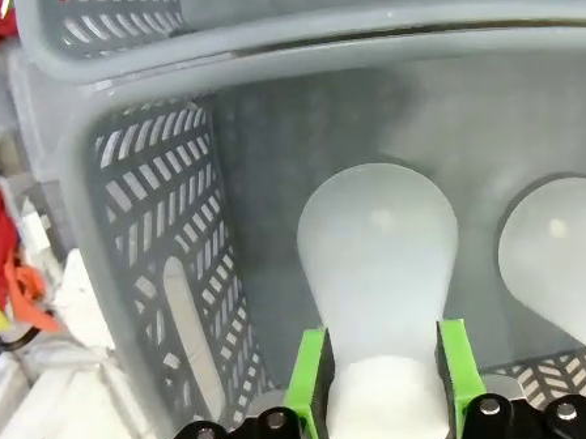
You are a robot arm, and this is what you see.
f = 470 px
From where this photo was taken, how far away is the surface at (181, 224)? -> 20.4cm
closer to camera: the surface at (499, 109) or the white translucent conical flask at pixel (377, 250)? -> the white translucent conical flask at pixel (377, 250)
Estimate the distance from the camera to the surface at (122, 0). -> 16.8cm
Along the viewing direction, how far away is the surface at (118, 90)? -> 12.2cm
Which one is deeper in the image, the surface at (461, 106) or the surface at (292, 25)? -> the surface at (461, 106)
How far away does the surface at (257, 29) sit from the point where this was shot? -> 11.3cm
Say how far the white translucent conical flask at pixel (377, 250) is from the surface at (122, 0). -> 14.5cm
